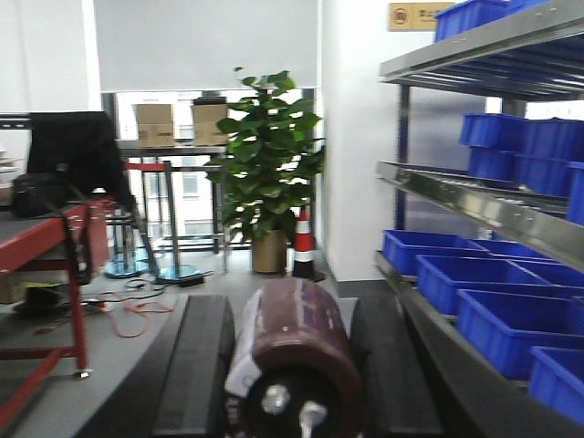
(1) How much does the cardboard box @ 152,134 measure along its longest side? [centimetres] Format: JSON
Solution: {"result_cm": 21.3}
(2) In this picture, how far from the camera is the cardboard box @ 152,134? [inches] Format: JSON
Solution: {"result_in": 113.1}
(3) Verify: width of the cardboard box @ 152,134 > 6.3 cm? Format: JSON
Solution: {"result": true}
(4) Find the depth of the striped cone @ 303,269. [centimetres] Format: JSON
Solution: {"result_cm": 287.3}
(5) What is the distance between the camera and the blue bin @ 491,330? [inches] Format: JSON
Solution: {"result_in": 57.1}
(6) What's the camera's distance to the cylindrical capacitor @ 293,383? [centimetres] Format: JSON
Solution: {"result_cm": 8.8}
